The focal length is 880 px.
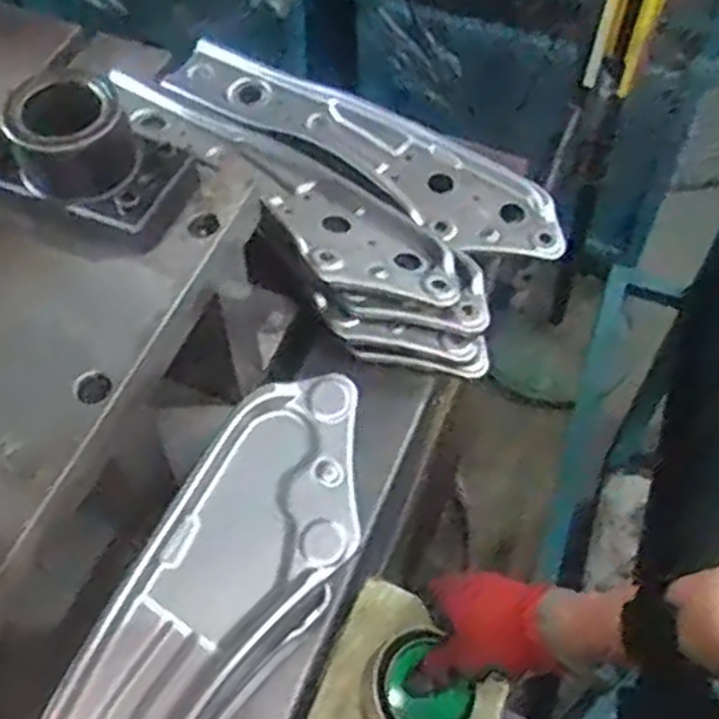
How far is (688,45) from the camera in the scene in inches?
56.28

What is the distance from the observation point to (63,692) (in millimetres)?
511

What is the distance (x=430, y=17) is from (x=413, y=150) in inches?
41.18

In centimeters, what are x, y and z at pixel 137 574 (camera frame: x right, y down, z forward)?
(-13.6, 13.2, 54.3)

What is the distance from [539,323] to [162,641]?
159.8 centimetres

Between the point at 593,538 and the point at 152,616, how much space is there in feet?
4.088

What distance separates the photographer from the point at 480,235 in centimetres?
83.3

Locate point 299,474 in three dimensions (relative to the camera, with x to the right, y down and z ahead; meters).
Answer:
(-0.039, 0.075, 0.580)

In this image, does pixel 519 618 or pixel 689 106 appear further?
pixel 689 106

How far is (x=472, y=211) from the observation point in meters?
0.851

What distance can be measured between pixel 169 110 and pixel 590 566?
1.161 metres

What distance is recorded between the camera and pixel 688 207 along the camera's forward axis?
4.942 ft

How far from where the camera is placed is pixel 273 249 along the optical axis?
0.778m

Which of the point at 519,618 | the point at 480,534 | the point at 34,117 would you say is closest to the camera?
the point at 34,117

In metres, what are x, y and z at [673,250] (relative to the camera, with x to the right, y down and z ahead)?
(0.573, -0.199, 1.594)

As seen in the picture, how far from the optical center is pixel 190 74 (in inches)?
36.12

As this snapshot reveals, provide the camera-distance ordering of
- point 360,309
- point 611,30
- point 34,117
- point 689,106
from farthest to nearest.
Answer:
point 689,106 → point 611,30 → point 360,309 → point 34,117

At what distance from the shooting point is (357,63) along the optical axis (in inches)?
79.98

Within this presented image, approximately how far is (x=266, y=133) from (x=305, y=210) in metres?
0.114

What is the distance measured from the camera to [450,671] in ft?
2.054

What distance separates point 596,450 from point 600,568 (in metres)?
0.265

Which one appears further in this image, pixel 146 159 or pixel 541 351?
pixel 541 351
